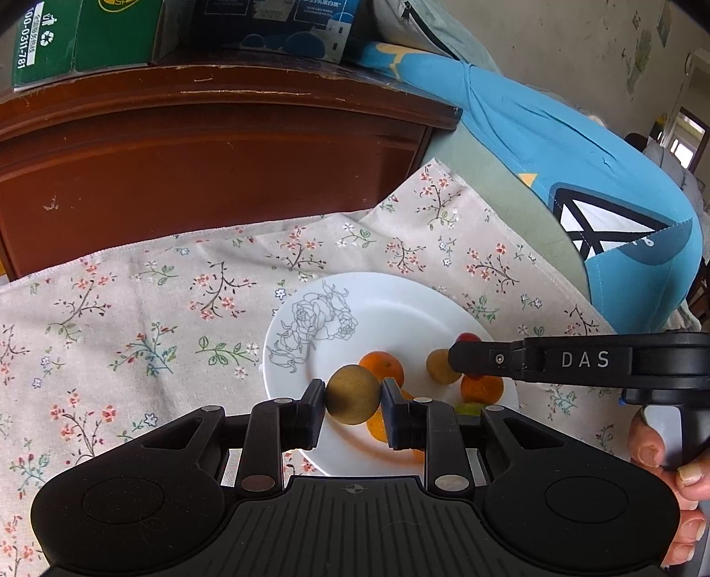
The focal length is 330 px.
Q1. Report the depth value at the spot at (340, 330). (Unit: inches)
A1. Somewhere near 10.3 in.

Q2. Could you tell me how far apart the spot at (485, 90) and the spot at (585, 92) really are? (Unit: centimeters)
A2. About 115.1 cm.

